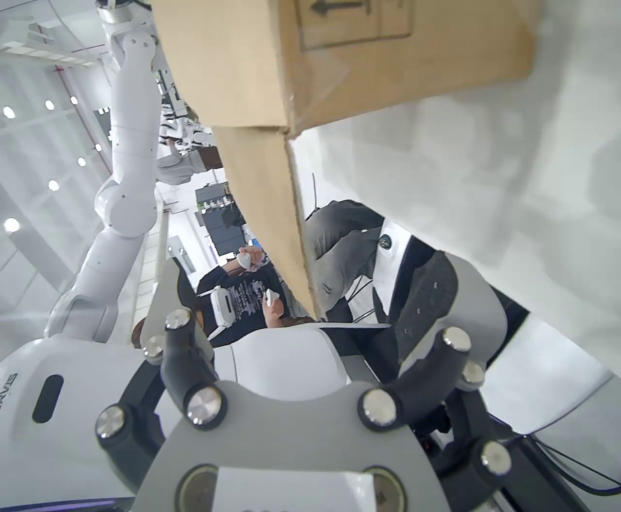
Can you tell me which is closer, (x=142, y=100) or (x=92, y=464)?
(x=92, y=464)

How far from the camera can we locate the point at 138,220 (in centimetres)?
46.8

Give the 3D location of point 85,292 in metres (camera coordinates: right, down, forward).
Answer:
(-0.455, 0.093, 0.464)

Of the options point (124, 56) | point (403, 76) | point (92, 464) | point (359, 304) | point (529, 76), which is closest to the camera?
point (403, 76)

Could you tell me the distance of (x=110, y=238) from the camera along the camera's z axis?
18.33 inches

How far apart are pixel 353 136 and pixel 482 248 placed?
218mm

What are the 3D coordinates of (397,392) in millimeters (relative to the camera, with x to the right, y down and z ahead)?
(25, 38, 60)

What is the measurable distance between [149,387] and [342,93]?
12.5 centimetres

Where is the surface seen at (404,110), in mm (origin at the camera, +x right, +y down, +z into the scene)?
(103, -139, 226)

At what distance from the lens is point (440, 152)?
0.207 meters

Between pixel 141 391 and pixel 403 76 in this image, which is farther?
pixel 403 76

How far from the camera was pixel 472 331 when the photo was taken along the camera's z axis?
7.1 cm

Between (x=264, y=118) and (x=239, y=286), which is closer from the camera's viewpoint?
(x=264, y=118)

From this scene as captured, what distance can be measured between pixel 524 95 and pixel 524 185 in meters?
0.061

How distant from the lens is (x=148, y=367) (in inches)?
3.06

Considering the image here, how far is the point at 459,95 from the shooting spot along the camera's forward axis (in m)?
0.173

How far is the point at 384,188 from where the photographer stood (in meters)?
0.299

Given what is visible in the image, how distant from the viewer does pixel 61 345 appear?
35.1 centimetres

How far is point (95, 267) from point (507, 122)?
0.670 metres

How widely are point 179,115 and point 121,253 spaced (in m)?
1.703

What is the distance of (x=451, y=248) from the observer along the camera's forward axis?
232 millimetres

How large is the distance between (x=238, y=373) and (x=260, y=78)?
16.46 inches

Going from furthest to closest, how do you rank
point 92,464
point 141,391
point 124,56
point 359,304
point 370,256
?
point 359,304
point 370,256
point 124,56
point 92,464
point 141,391
